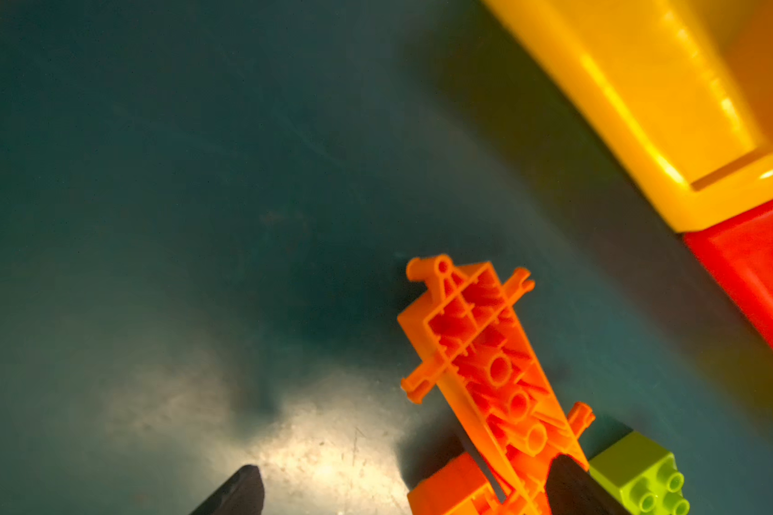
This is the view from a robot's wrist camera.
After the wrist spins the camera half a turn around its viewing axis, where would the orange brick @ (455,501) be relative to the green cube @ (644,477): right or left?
right
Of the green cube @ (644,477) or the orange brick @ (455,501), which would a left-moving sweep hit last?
the orange brick
